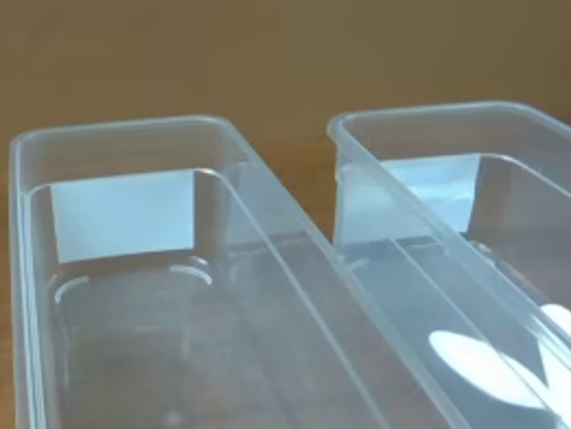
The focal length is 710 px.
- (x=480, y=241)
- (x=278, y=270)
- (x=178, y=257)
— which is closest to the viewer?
(x=278, y=270)

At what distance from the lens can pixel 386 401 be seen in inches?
10.10

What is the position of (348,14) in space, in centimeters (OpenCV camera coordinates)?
(4.9, -16.7, 63.3)

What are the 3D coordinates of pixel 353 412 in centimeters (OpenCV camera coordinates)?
(2.7, 8.2, 30.0)

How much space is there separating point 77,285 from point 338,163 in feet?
0.58

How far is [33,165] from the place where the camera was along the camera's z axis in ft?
1.28

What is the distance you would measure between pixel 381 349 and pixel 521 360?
3.20 inches

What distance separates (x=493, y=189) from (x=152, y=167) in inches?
8.65

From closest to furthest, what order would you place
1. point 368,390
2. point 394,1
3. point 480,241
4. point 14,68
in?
1. point 368,390
2. point 480,241
3. point 14,68
4. point 394,1

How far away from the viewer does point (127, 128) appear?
41.5 cm

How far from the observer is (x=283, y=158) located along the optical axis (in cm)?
62.6

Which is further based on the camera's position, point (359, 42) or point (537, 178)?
point (359, 42)

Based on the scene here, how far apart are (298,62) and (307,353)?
35.0cm

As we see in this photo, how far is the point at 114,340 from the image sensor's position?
39.0 cm

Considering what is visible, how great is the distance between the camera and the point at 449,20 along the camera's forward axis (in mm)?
669

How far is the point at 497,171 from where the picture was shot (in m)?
0.48

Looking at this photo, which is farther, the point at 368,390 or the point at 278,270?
the point at 278,270

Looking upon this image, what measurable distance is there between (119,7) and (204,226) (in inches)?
8.44

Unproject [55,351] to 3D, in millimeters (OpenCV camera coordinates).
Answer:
(-127, 76, 375)

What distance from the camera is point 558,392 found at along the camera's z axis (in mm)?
292

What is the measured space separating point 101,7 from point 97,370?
12.33 inches

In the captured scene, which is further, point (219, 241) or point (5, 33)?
point (5, 33)

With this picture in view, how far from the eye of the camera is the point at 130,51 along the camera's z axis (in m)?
0.58
